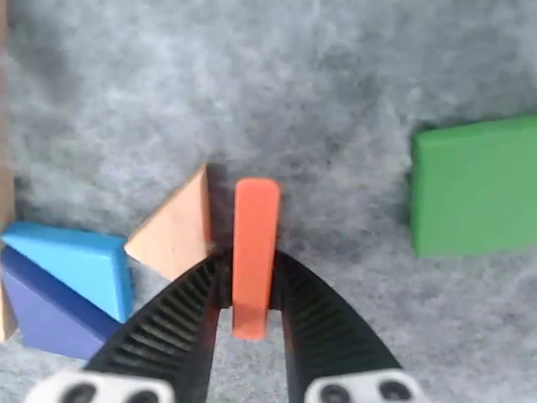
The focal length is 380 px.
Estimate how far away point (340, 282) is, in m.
0.124
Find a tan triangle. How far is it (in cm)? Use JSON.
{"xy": [174, 236], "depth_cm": 10.9}
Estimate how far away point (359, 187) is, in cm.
10.5
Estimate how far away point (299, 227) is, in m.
0.114
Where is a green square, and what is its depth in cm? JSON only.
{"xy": [474, 185], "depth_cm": 9.4}
